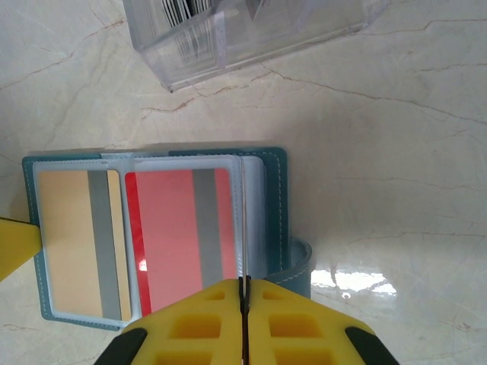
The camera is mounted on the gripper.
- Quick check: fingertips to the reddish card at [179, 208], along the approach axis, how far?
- roughly 5.5cm
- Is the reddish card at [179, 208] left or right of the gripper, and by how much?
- 3.0cm to the left
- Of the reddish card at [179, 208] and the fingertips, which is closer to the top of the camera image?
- the reddish card at [179, 208]
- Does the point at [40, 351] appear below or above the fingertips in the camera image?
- below
